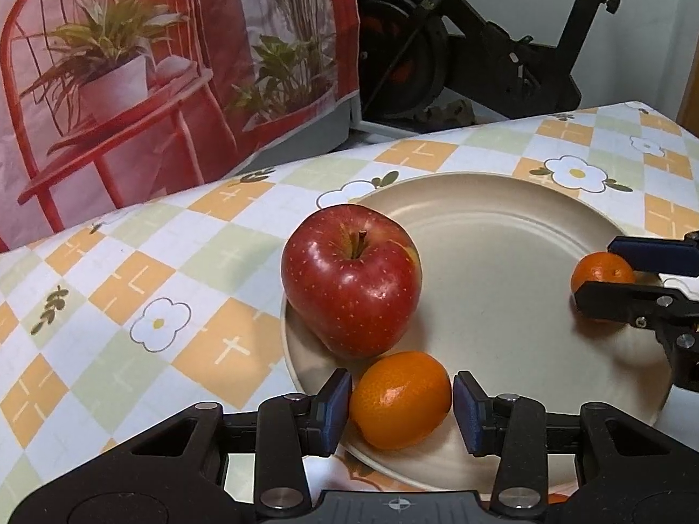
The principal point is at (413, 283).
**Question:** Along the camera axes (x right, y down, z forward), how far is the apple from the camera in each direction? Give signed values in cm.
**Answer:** (-1.9, -0.2, 15.6)

